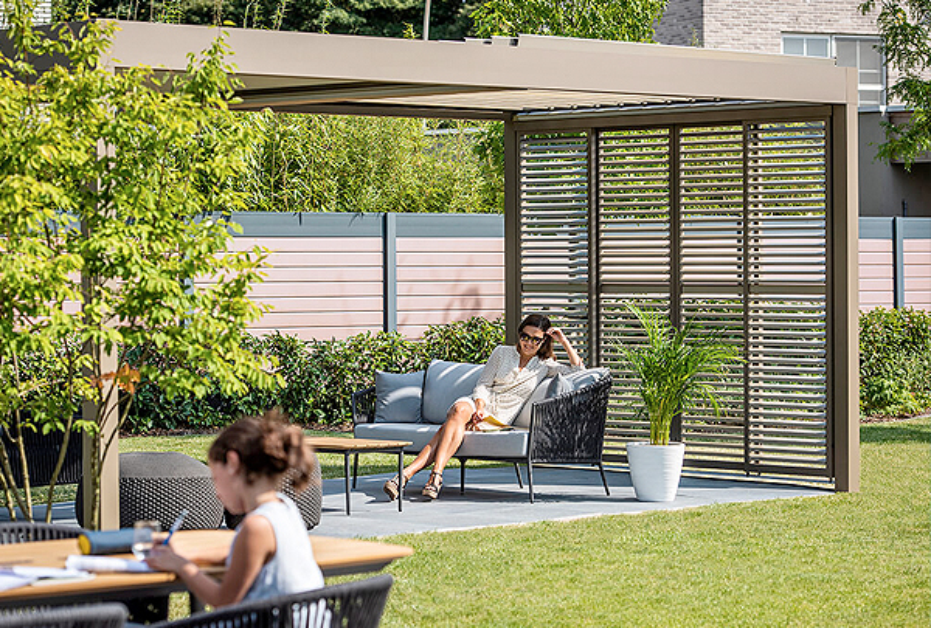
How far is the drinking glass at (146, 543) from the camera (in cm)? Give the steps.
Opposite edges: (143, 520), (143, 560)
True span ≈ 11.0 cm
Span in pixels = 560 - 520 = 40 px
Focal length ≈ 2610 px
Depth = focal length × true span / span in pixels = 2610 × 11.0 / 40 = 717.8 cm
